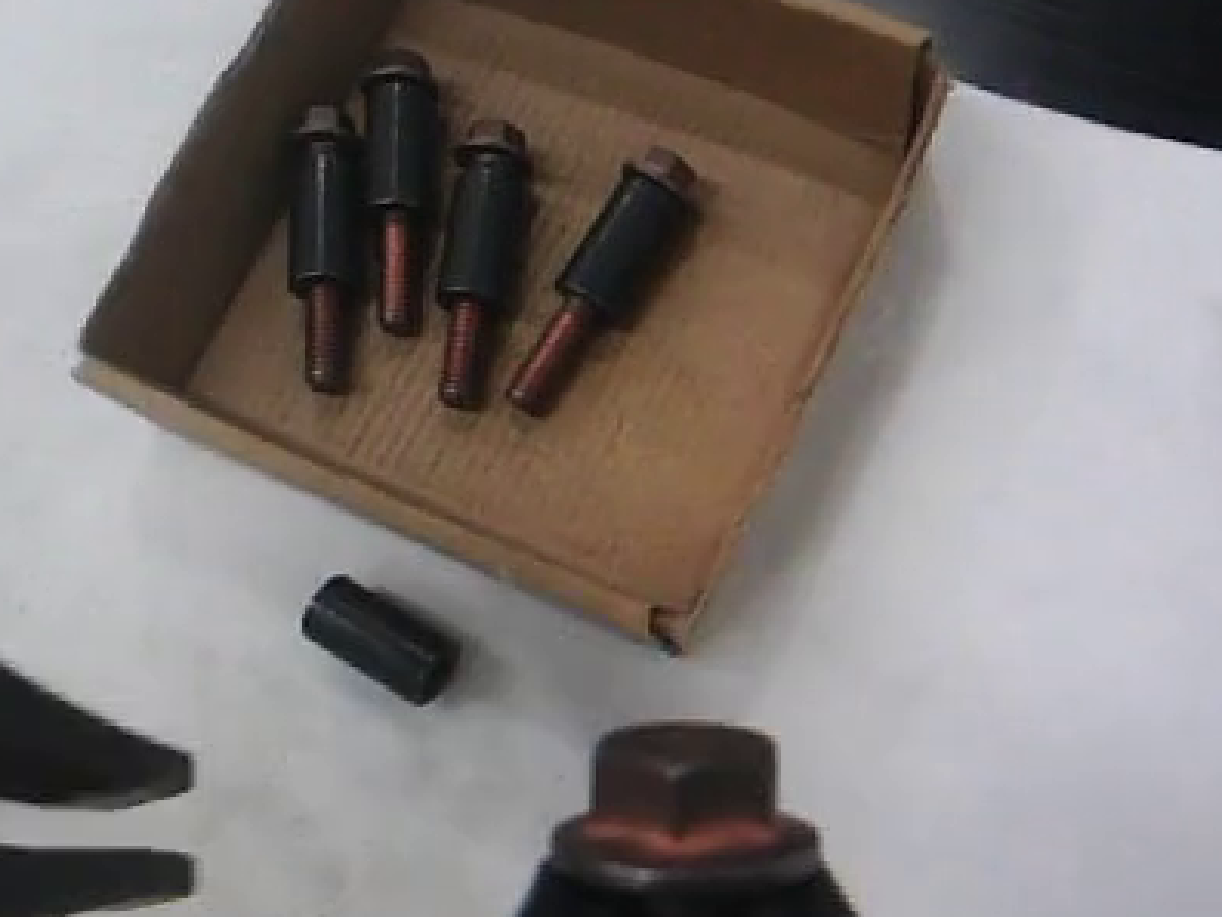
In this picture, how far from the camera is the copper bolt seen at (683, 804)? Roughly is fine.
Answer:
~11 centimeters
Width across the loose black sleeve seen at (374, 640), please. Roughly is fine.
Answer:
~2 centimeters
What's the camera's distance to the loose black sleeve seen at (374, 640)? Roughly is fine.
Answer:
~35 centimeters
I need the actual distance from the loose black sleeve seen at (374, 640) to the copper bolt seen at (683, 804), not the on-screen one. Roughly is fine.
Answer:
~26 centimeters
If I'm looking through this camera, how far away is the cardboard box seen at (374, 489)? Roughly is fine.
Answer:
~34 centimeters
